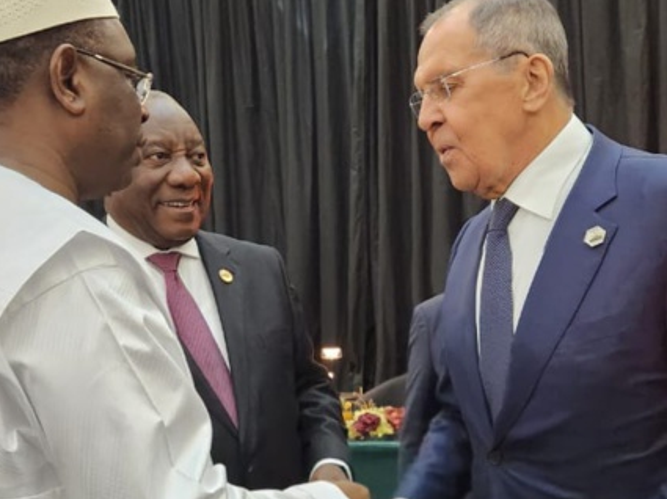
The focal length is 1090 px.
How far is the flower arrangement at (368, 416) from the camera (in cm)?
411.3
